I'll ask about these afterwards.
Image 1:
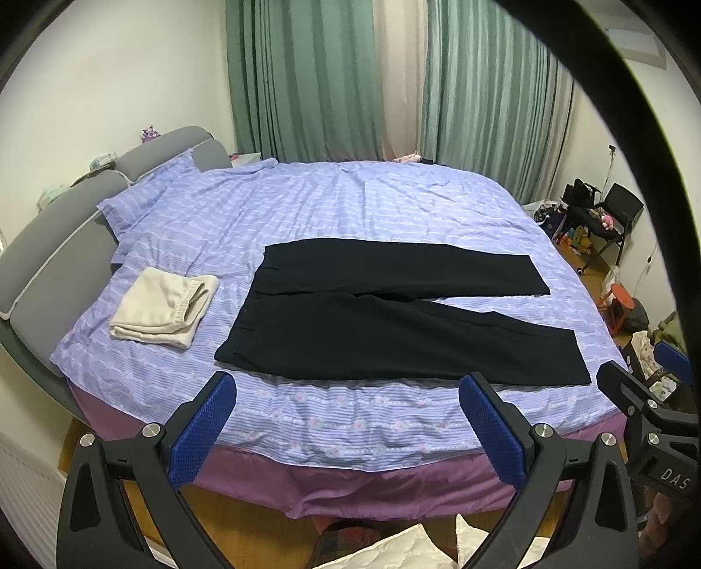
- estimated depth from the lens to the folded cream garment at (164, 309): 61.2 centimetres
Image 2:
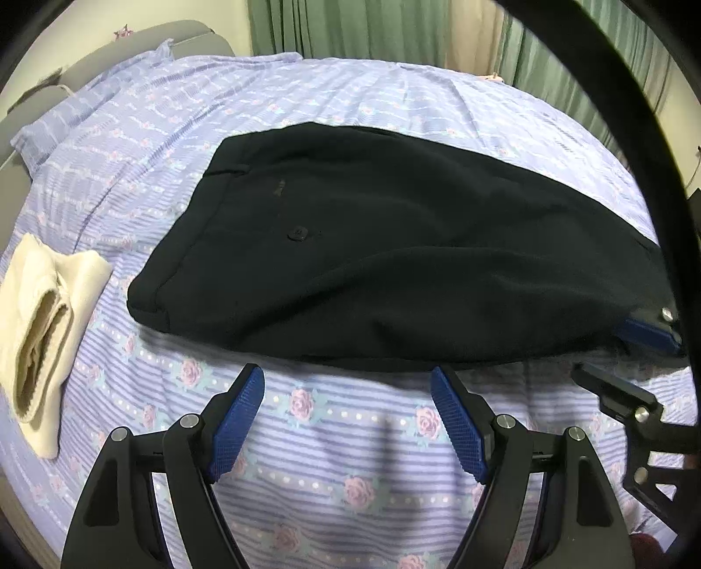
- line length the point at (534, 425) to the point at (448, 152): 28.0 centimetres
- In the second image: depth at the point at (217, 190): 23.8 centimetres
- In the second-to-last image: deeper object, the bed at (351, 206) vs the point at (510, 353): The bed at (351, 206)
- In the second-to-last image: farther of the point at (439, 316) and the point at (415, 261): The point at (415, 261)
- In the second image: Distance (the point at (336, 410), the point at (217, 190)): 23.4 centimetres
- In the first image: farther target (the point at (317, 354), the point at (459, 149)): The point at (459, 149)
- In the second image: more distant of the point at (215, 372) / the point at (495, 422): The point at (215, 372)
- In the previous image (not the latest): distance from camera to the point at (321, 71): 170.8 centimetres
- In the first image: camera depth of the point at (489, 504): 44.4 centimetres
